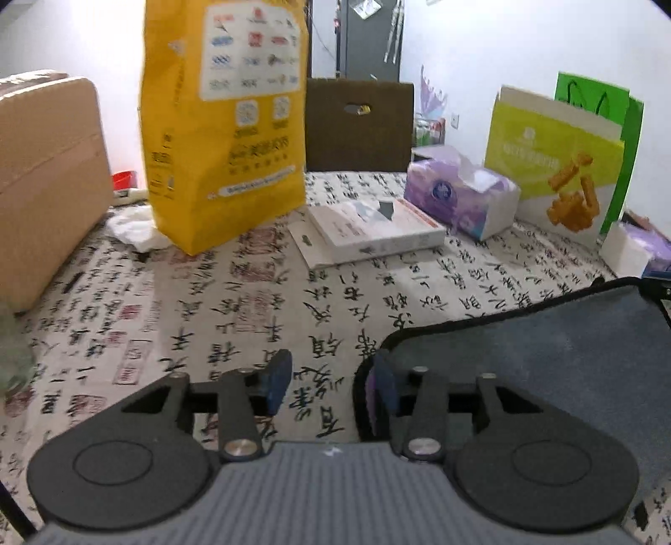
Locate a yellow bag and estimate the distance from the camera (mm).
=> column 227, row 122, 245 millimetres
distance from camera to pixel column 345, row 159 (mm)? Digits only.
=> 1058
Is a calligraphy-print tablecloth visible? (Y/N)
=> Y
Say the depth of the grey-blue towel seen at column 558, row 348. I need it in mm. Digits only.
=> 199
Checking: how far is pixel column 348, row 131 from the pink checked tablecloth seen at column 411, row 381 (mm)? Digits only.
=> no pink checked tablecloth in this image
